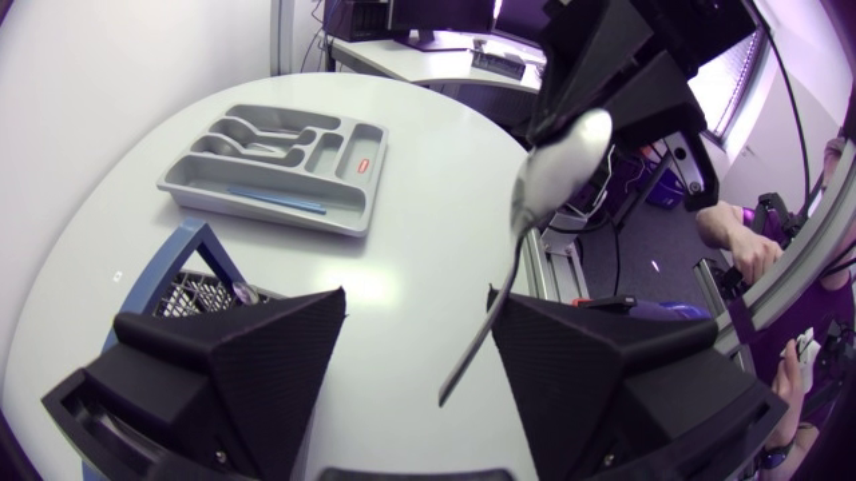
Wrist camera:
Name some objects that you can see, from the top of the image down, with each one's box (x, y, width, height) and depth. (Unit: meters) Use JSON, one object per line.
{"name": "computer monitor", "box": [388, 0, 107, 52], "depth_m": 1.085}
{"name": "computer monitor", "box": [495, 0, 55, 44], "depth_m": 1.333}
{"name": "gray cutlery tray", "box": [156, 104, 232, 132], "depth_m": 0.441}
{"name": "blue utensil", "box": [227, 187, 99, 28], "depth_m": 0.442}

